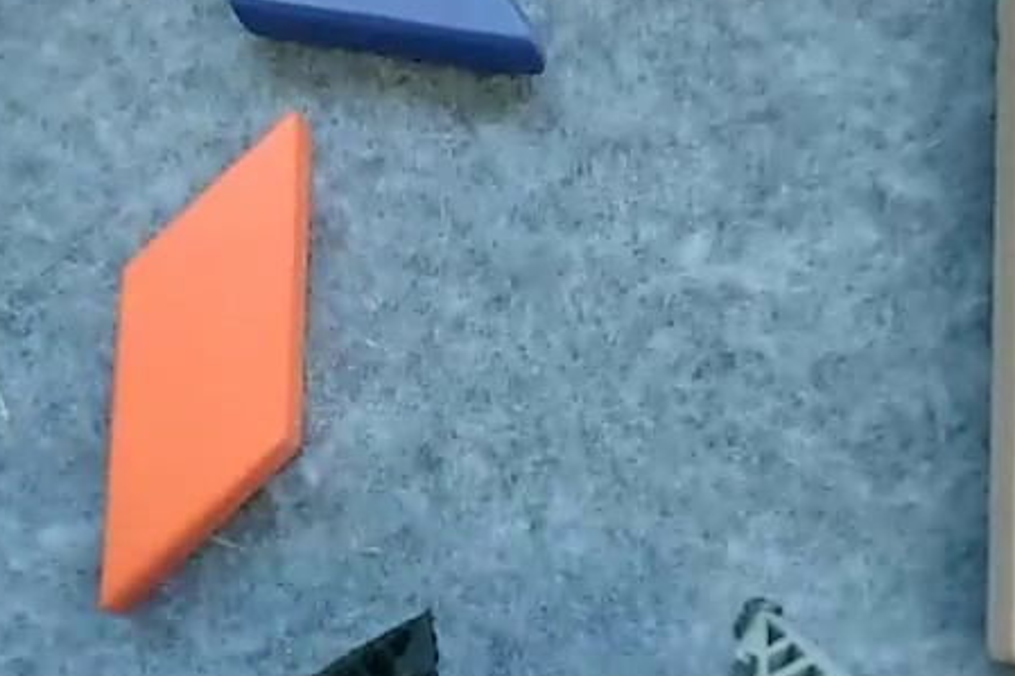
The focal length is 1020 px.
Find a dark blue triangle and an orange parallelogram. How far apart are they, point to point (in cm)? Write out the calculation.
Dark blue triangle: at (389, 1), depth: about 14.4 cm
Orange parallelogram: at (209, 358), depth: about 14.0 cm
Gap across the image: about 5.6 cm
Depth gap = 14.4 - 14.0 = 0.4 cm
Total distance = sqrt(gap across the image^2 + depth gap^2) = sqrt(5.6^2 + 0.4^2) = 5.6 cm
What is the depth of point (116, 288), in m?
0.152
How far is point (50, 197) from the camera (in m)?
0.156
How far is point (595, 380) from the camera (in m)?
0.141
